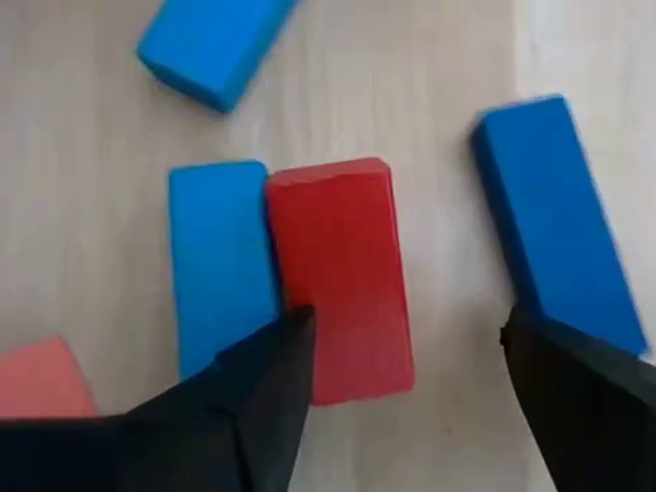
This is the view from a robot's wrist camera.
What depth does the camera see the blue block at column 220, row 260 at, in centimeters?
about 10.4 centimeters
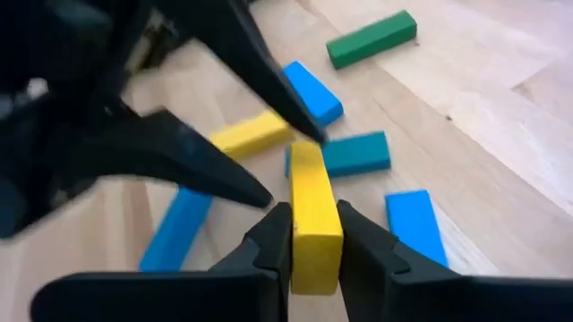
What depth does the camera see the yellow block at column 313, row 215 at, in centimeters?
about 8.9 centimeters
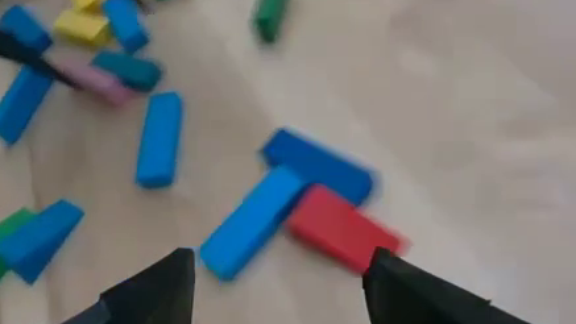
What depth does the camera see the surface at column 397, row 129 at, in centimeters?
about 27.9 centimeters
